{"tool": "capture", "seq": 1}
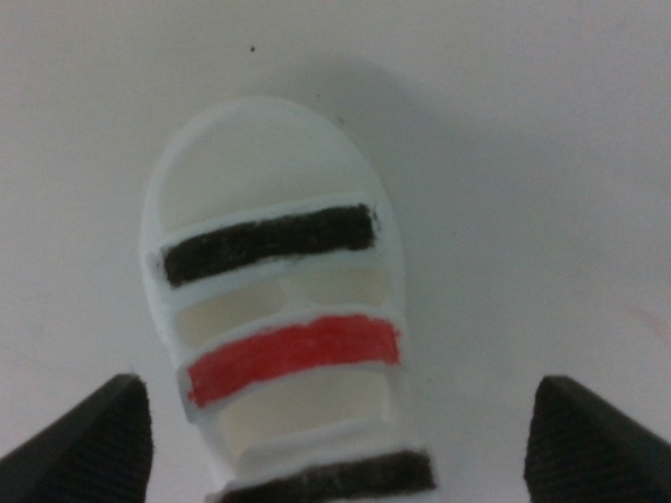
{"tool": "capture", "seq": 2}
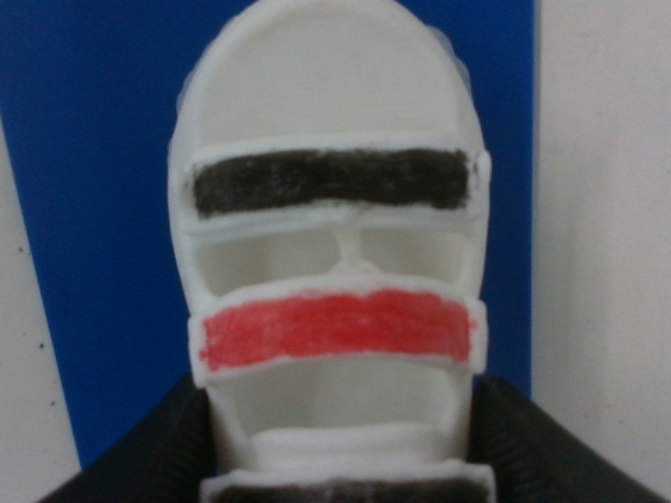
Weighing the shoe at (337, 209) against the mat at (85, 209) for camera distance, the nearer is the shoe.
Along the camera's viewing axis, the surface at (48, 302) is 14.5cm out.
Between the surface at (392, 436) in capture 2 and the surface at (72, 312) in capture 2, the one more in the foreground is the surface at (392, 436) in capture 2.
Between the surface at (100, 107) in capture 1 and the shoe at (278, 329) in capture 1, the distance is 7.5cm.
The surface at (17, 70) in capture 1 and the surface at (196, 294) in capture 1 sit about 7.3cm from each other.
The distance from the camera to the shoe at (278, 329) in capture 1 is 12.3cm.
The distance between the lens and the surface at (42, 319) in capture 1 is 16.1cm.
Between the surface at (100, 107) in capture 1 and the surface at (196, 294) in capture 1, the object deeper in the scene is the surface at (100, 107) in capture 1.
